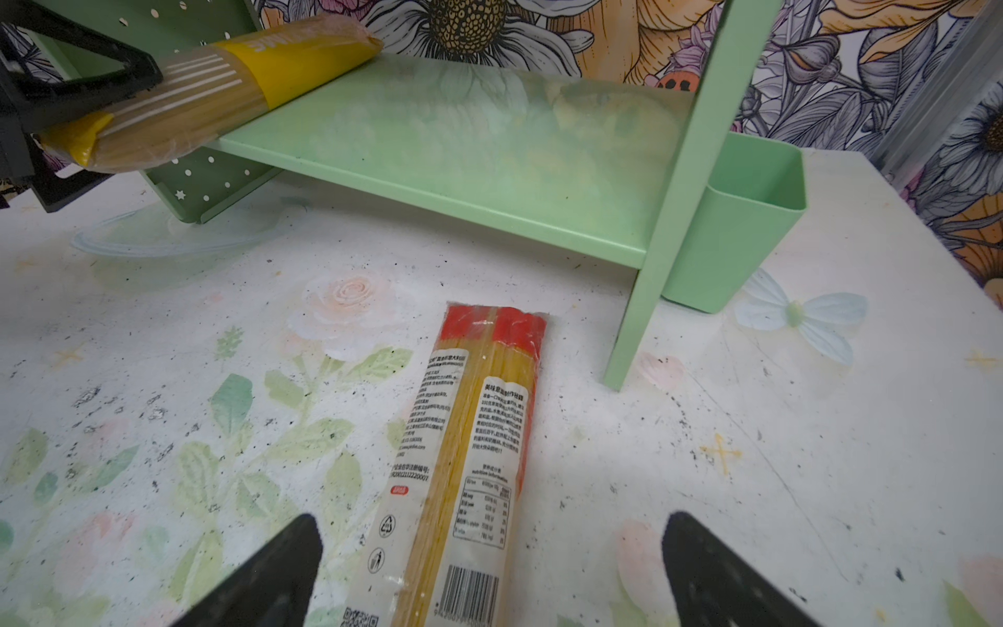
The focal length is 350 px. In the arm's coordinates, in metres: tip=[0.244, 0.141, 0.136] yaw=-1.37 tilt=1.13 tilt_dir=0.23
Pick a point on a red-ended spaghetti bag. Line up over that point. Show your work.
Red-ended spaghetti bag: pixel (477, 451)
Spot straight below the gripper: (498, 577)
Offset right in the image ≈ -0.012 m
Offset up in the image ≈ 0.060 m
Image right, in the arm's axes = (cos(yaw), sin(yaw)) = (cos(-1.37), sin(-1.37)) = (0.199, -0.980)
Image up, in the arm's axes = (-sin(yaw), cos(yaw)) = (0.980, 0.199)
Move = offset right * image right + offset up * image up = -0.012 * (0.199, -0.980) + 0.060 * (0.980, 0.199) = (0.056, 0.024) m
New position = tip + move = (0.244, 0.141) + (0.056, 0.024) = (0.300, 0.165) m
Length of the move = sqrt(0.056^2 + 0.024^2) = 0.061 m
Lined up already (within 0.02 m)? 0.061 >= 0.02, so no
